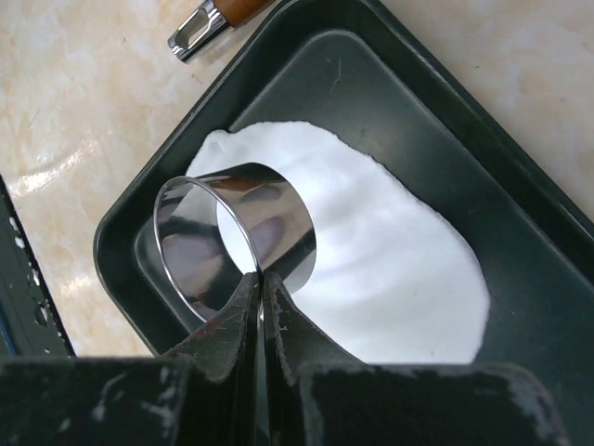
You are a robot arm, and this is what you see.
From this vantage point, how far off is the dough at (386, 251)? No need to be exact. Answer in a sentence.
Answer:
The dough at (386, 251) is at a depth of 22 cm.
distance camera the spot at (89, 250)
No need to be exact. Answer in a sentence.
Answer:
The distance from the camera to the spot at (89, 250) is 30 cm.
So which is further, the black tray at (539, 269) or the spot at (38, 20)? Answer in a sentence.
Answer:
In this photo, of the black tray at (539, 269) and the spot at (38, 20), the more distant one is the spot at (38, 20).
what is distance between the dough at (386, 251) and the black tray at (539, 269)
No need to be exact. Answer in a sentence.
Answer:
The direct distance between the dough at (386, 251) and the black tray at (539, 269) works out to 7 cm.
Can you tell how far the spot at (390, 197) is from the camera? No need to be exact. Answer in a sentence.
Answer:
In this image, the depth of the spot at (390, 197) is roughly 22 cm.
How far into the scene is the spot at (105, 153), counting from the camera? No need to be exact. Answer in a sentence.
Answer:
From where the picture was taken, the spot at (105, 153) is about 28 cm away.
